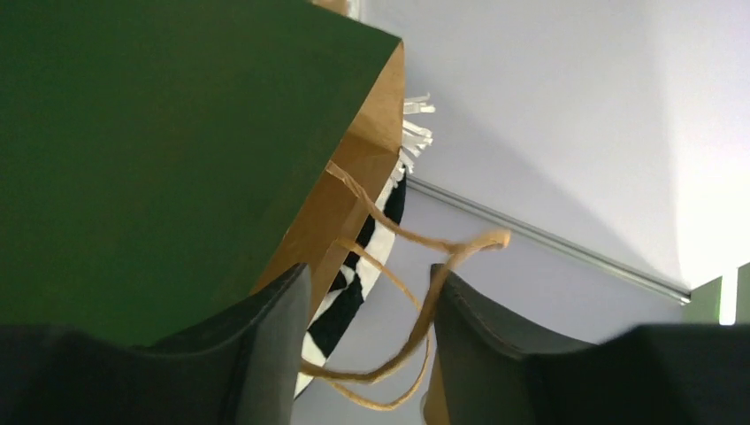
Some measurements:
> Should you shift left or right to be lined up with the green paper bag located at (186,105)?
left
> How much distance separates the camera from the green paper bag located at (186,105), in mm? Roughly is fine. Don't use digits.
one hundred fifty-four millimetres
